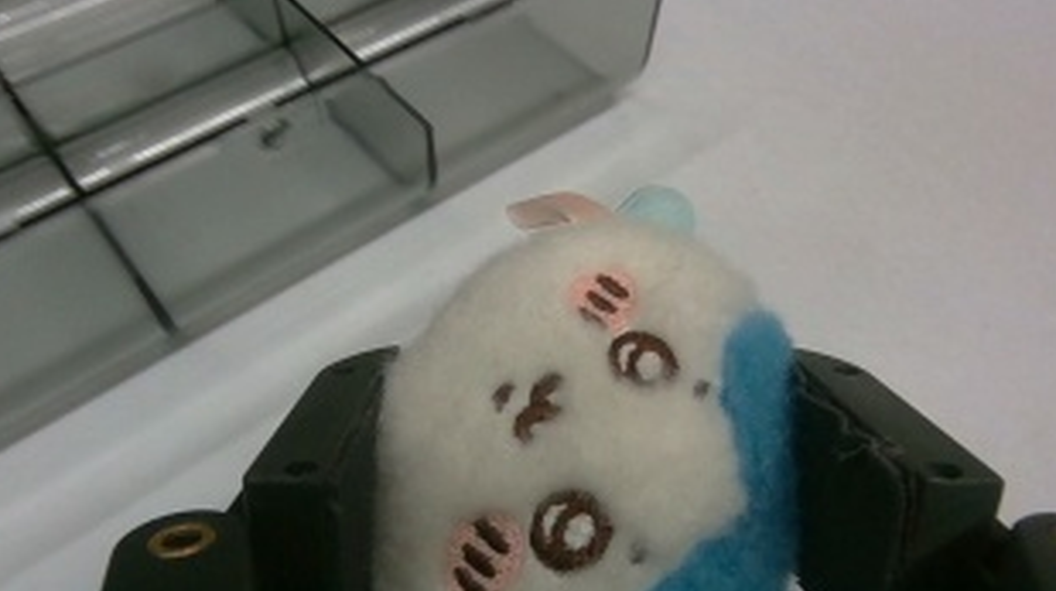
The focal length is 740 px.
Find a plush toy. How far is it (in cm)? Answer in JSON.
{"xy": [589, 520], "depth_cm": 7.0}
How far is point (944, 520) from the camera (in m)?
0.066
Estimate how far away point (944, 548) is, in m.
0.067
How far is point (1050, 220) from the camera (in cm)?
16.7
